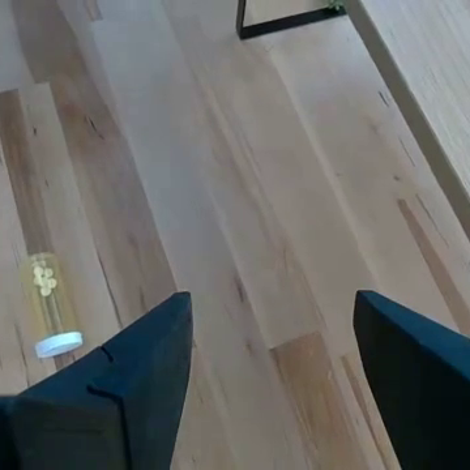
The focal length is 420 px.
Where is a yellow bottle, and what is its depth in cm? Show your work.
Pixel: (42, 274)
Endpoints: (32, 308), (68, 297)
Span in pixels = √((68 − 32)² + (308 − 297)²) = 38 px
Physical span ≈ 2.4 cm
Depth = focal length × physical span ÷ span in pixels = 420 × 2.4 ÷ 38 = 26.5 cm
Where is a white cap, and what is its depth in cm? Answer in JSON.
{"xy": [65, 341], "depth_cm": 26.0}
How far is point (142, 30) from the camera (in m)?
0.35
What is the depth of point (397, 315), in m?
0.09
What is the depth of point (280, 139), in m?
0.34
